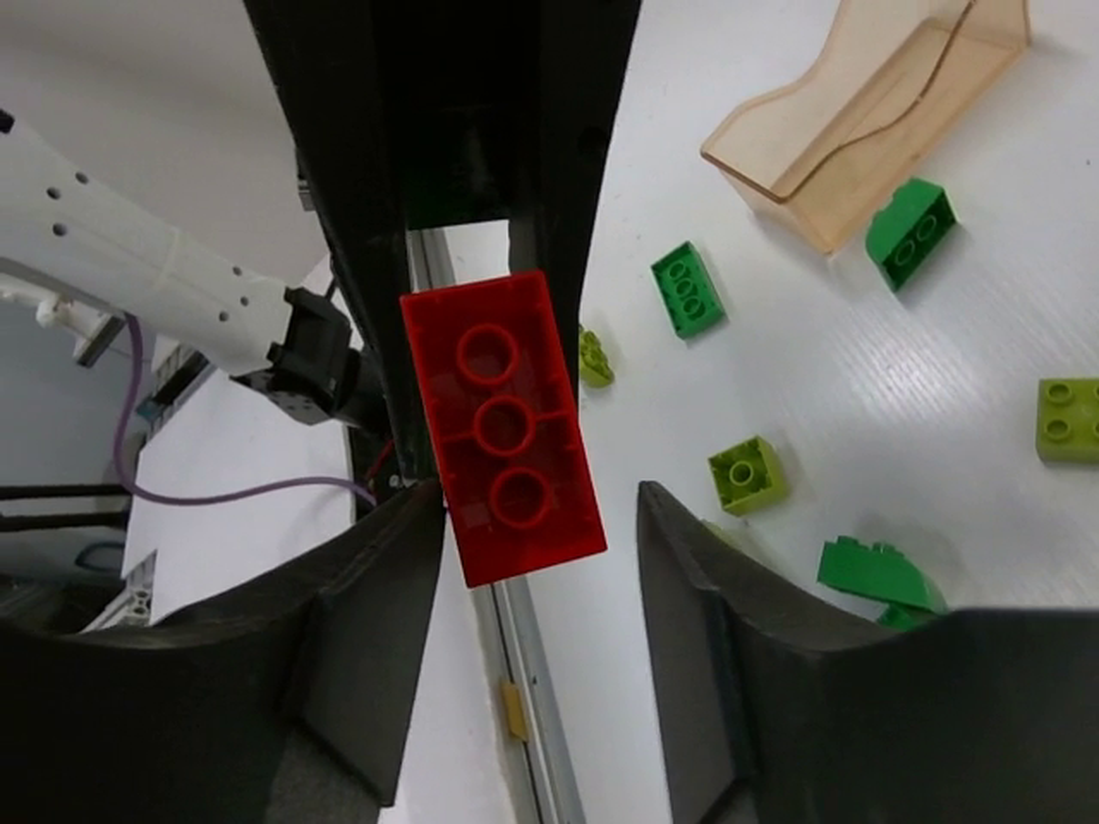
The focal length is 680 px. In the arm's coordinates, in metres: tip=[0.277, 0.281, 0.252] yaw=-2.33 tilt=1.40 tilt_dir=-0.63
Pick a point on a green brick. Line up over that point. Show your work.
Green brick: pixel (910, 227)
Going straight down, the gripper lands at: (538, 493)
Error right in the image ≈ 0.073 m
Error up in the image ≈ 0.185 m
Image right, in the arm's axes = (cos(yaw), sin(yaw)) = (cos(-2.33), sin(-2.33)) = (-0.688, -0.725)
Image up, in the arm's axes = (-sin(yaw), cos(yaw)) = (0.725, -0.688)
Move = error right * image right + error up * image up = 0.073 * (-0.688, -0.725) + 0.185 * (0.725, -0.688) = (0.084, -0.180) m
New position = tip + move = (0.277, 0.281) + (0.084, -0.180) = (0.361, 0.101) m
Distance to move = sqrt(0.084^2 + (-0.180)^2) = 0.199 m
Lined up before moving (within 0.02 m)? 0.199 >= 0.02, so no
